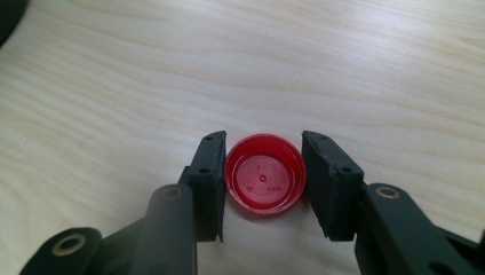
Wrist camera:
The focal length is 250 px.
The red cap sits 9 cm from the camera.
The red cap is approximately 3 cm in width.
